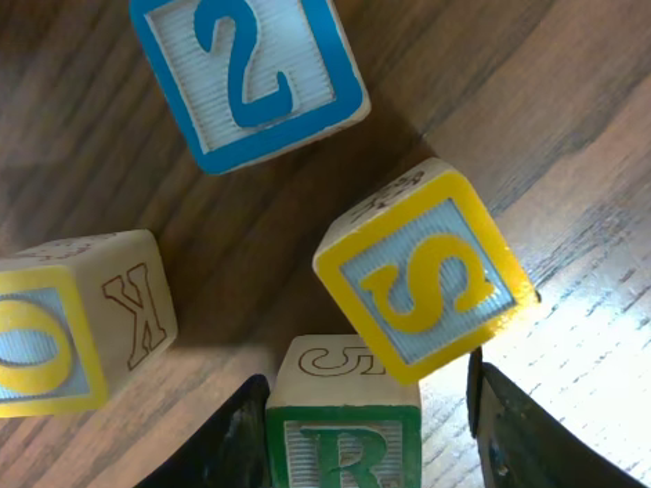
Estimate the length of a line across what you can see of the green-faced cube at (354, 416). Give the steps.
Physical span ≈ 2.9 cm
Edge pixels: (267, 416), (420, 416)
Span in pixels = 420 - 267 = 153 px
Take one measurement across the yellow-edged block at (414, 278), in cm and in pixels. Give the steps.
Physical span ≈ 2.9 cm
Edge pixels: (351, 320), (495, 227)
Span in pixels = √((495 - 351)² + (320 - 227)²) = 171 px
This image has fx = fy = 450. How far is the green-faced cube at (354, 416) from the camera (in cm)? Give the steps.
Depth = focal length × physical span / span in pixels = 450 × 2.9 / 153 = 8.5 cm
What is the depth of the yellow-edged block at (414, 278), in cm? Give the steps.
Depth = focal length × physical span / span in pixels = 450 × 2.9 / 171 = 7.6 cm
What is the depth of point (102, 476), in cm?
12.8
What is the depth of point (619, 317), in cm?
10.8
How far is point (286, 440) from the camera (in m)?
0.09
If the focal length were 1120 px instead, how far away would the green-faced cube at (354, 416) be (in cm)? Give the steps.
Depth = focal length × physical span / span in pixels = 1120 × 2.9 / 153 = 21.2 cm
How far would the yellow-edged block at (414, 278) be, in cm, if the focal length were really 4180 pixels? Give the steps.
Depth = focal length × physical span / span in pixels = 4180 × 2.9 / 171 = 70.9 cm
